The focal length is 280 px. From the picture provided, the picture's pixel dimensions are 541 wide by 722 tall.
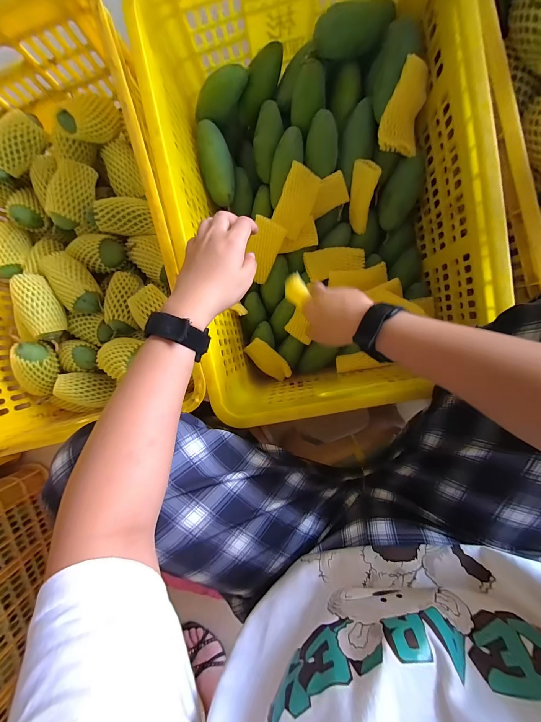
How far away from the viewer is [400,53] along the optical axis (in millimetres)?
397

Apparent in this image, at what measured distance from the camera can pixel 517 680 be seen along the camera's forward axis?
0.516 feet

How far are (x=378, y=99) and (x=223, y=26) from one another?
9.93 inches

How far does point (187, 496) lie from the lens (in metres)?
0.291

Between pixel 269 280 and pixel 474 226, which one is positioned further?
pixel 269 280

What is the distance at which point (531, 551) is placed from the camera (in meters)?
0.296

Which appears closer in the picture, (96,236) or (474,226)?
(474,226)

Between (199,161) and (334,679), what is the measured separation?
2.237 feet

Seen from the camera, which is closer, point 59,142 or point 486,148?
point 486,148

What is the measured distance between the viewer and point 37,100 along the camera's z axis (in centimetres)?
50.1

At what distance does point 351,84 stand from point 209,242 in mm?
421

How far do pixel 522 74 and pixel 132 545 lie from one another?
0.673m

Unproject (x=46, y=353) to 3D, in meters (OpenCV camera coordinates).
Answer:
(-0.410, -0.014, 0.520)

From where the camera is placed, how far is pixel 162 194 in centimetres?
38.5

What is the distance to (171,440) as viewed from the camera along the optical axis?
10.06 inches

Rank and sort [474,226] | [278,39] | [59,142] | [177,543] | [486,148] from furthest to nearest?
[59,142]
[278,39]
[474,226]
[486,148]
[177,543]

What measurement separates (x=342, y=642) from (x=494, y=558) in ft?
0.543

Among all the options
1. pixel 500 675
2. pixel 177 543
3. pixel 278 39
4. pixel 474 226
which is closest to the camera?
pixel 500 675

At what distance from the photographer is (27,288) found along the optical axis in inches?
18.92

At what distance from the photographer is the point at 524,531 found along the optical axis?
0.941ft

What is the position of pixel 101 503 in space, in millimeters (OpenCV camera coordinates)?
(-123, 104, 208)

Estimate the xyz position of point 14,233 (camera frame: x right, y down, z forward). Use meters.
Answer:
(-0.502, -0.249, 0.558)
